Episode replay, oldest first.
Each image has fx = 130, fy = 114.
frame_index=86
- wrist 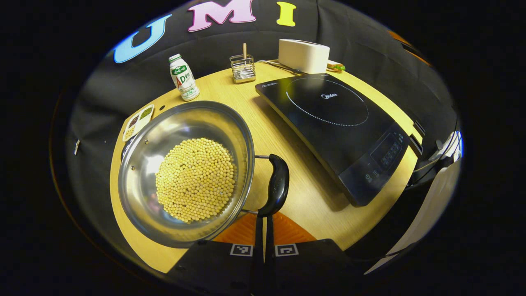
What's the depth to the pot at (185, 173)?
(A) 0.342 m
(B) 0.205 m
B
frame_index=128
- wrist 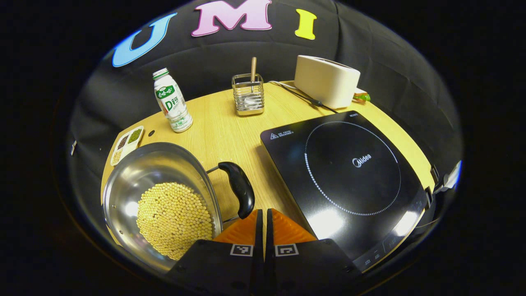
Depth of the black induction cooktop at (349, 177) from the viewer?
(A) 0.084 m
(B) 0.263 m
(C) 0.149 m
C
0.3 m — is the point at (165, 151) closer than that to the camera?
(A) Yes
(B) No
A
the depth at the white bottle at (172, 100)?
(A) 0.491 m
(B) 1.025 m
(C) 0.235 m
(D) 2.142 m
C
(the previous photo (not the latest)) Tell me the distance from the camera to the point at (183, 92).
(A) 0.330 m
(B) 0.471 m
A
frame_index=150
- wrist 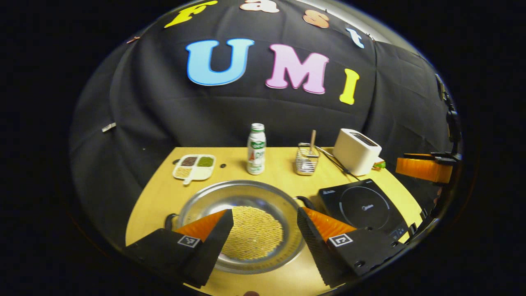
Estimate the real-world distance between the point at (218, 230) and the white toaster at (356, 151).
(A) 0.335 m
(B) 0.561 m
B
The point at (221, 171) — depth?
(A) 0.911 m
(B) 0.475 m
B
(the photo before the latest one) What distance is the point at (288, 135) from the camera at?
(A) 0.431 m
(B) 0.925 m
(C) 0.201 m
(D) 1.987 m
C
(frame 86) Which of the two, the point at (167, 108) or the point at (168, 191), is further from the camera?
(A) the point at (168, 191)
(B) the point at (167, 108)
B
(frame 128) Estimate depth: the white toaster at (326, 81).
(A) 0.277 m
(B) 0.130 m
A
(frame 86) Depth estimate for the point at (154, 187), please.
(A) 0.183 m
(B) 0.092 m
A
